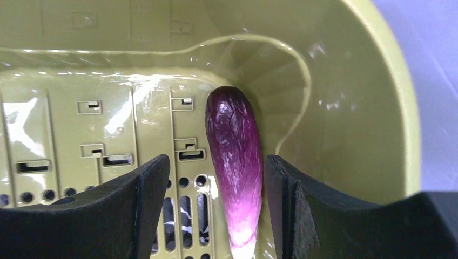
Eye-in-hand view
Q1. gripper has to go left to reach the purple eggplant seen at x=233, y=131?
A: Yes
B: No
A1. B

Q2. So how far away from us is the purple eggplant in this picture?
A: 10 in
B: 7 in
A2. B

